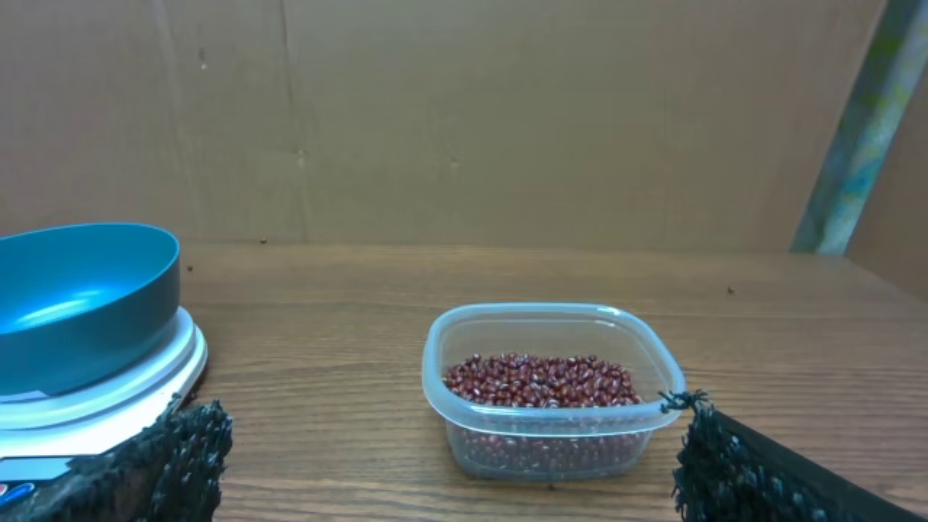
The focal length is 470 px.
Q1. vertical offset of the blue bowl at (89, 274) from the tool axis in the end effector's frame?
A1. Down: 106 mm.

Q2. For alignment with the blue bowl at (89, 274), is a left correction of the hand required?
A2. Yes.

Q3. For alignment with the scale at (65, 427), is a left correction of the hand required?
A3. Yes.

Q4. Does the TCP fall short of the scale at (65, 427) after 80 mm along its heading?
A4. Yes.

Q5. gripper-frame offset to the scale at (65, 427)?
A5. Left: 253 mm, down: 151 mm and forward: 153 mm.

